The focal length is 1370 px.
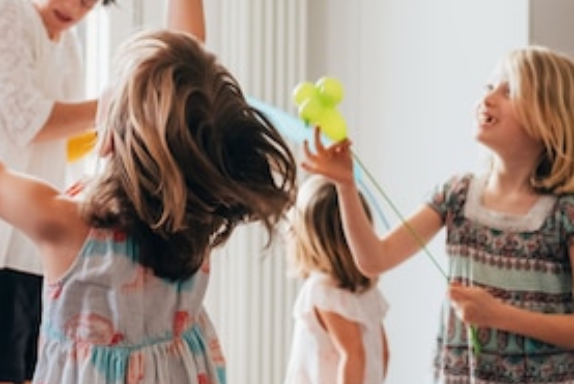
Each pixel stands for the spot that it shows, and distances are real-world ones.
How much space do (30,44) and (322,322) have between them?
0.88 meters

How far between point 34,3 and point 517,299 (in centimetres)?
119

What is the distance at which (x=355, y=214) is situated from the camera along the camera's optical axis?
2.75 metres

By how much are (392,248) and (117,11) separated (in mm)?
1426

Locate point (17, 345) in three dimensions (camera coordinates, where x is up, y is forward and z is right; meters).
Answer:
(-0.32, 2.85, -0.56)

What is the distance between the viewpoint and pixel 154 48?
194 cm

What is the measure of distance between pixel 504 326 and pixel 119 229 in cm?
98

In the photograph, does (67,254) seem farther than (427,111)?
No

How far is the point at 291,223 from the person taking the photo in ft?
10.3

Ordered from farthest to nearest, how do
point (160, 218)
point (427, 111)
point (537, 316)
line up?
point (427, 111)
point (537, 316)
point (160, 218)

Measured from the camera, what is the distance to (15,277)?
2.86 meters

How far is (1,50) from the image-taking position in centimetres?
284

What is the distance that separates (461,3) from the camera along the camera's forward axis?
397 centimetres

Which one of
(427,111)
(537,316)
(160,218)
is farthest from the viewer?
(427,111)

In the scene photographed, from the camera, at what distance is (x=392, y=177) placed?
4123mm

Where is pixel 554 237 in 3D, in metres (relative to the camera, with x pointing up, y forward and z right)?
(-0.09, 2.74, 0.52)

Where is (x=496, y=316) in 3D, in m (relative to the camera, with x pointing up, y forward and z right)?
(-0.23, 2.63, 0.39)

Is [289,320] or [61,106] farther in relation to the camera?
[289,320]

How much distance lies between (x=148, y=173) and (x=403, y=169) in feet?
7.42

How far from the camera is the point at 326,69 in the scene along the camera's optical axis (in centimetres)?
432

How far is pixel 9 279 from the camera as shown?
2847 millimetres

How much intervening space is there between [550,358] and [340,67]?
1.72 meters

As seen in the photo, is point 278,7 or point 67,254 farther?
point 278,7
